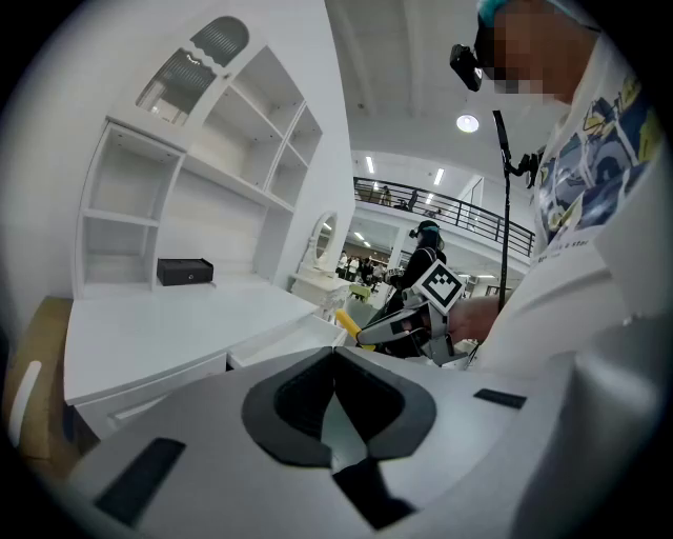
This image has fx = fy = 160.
[request] does the spot at pixel <299, 278> sit closer to the lens than the spot at pixel <199, 247> does
[reply] Nope.
[request] Which of these two is further from the camera: the spot at pixel <355, 248>, the spot at pixel <410, 218>?
[reply] The spot at pixel <355, 248>.
[request] From the camera's point of view, which is nearer: the spot at pixel <395, 216> or the spot at pixel <315, 291>?
[reply] The spot at pixel <315, 291>.
[request] how far away is the spot at pixel <481, 286> from the camera in this shot
[reply] 432 cm.
[request] How far do you reckon the spot at pixel <355, 248> is from the spot at pixel <481, 286>?
[reply] 465 cm.
[request] Could you work out the distance between the spot at pixel <299, 278> and the spot at pixel <410, 218>?
[reply] 354 cm.
[request] How far off is the spot at pixel <199, 247> from the spot at pixel <395, 216>?
[reply] 428 cm.
